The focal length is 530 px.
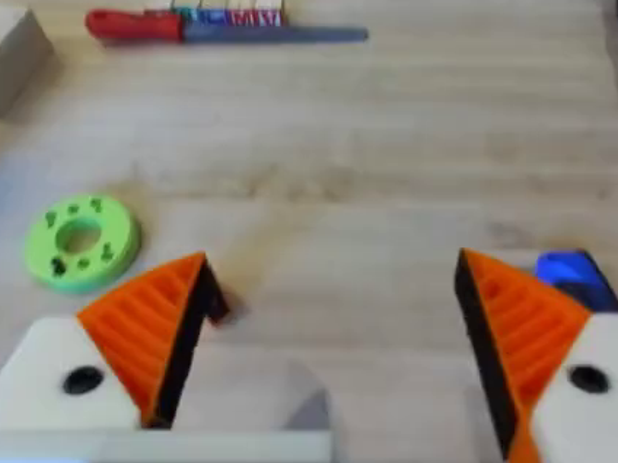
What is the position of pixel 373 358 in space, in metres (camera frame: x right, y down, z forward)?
(0.049, 0.096, 0.398)

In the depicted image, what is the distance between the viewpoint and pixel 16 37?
21.83 inches

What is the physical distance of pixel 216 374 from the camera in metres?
0.399

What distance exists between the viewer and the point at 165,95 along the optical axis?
55.9cm

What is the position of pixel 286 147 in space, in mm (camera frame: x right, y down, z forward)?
(-22, -80, 512)

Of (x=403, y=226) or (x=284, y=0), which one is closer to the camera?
(x=403, y=226)

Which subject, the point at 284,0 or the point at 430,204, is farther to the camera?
the point at 284,0

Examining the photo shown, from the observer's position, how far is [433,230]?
454 millimetres

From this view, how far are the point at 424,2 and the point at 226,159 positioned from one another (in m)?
0.317

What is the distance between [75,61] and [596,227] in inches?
21.88

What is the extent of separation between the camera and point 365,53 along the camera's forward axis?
22.86 inches

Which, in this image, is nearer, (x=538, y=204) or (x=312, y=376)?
(x=312, y=376)

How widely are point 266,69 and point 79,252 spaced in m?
0.270

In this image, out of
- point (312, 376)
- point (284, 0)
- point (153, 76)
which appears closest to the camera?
point (312, 376)

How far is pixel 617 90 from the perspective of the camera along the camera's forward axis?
531 mm

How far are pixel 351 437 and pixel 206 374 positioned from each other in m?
0.116

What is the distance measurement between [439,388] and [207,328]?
0.594 ft

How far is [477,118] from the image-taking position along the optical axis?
0.520 metres

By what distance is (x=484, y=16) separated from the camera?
60.5cm

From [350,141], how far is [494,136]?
0.138 metres

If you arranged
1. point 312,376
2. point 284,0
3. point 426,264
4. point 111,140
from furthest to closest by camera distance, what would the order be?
point 284,0 → point 111,140 → point 426,264 → point 312,376

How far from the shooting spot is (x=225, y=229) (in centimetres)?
46.5

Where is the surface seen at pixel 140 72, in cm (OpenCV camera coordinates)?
(-18.2, -17.3, 58.1)
